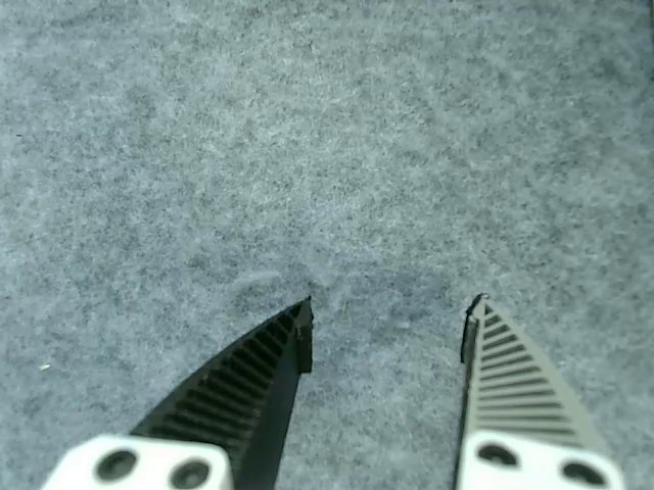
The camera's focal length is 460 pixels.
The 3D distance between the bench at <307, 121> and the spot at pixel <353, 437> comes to 9.6 cm.
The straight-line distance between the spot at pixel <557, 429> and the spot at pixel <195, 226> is 11.2 cm.
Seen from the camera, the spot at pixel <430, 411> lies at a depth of 13.1 cm.
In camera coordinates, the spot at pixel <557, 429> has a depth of 7.8 cm.
